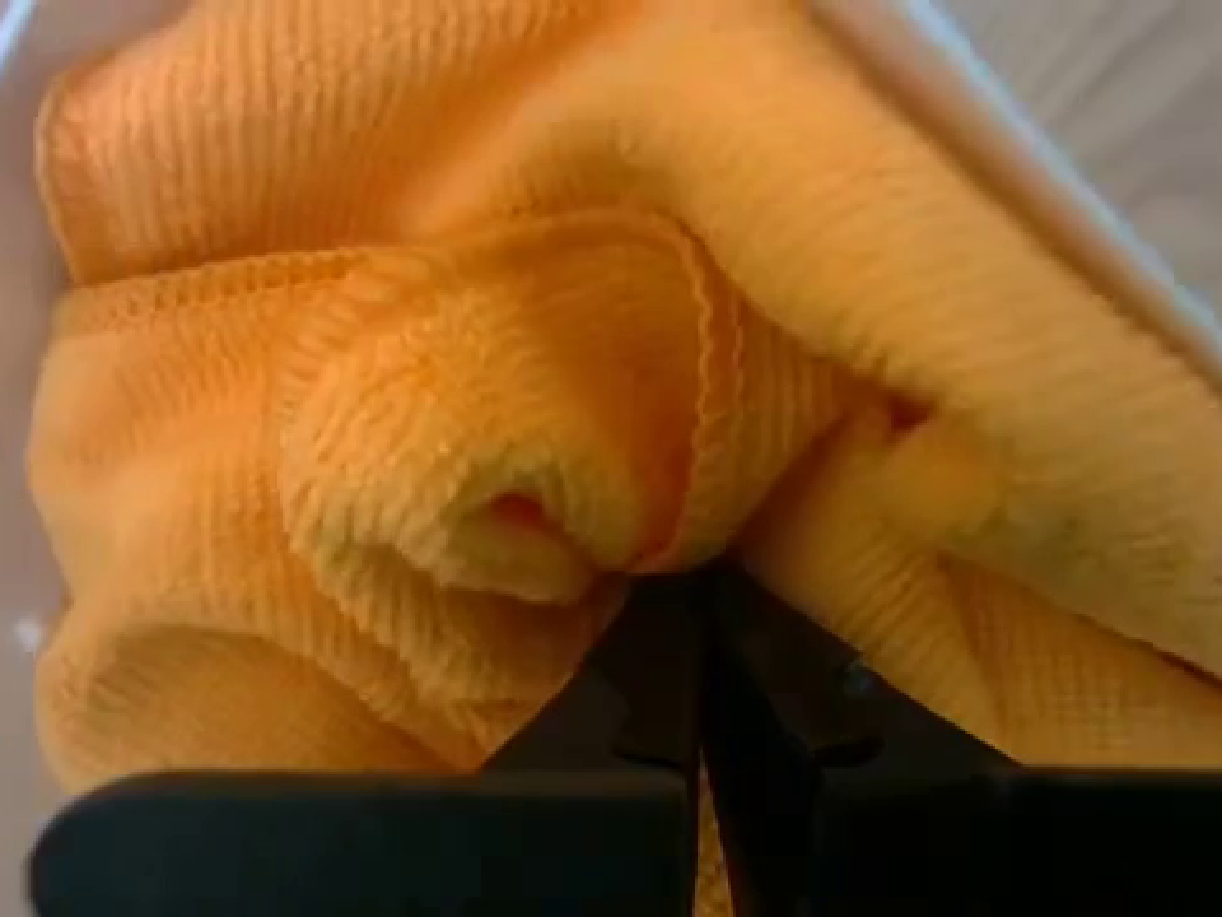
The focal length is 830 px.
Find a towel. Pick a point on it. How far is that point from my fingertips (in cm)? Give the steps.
Where the fingertips would meet: at (686, 612), depth ≈ 11.0 cm
Towel: at (561, 309), depth ≈ 9.5 cm
Forward = object depth − fingertip depth = 9.5 − 11.0 = -1.5 cm
Right of the fingertips ≈ -1.6 cm
Down from the fingertips ≈ -3.7 cm
Total distance = √(forward² + right² + down²) = √((-1.5)² + (-1.6)² + (-3.7)²) = 4.3 cm
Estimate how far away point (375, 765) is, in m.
0.104
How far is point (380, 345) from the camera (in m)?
0.091
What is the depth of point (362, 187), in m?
0.102
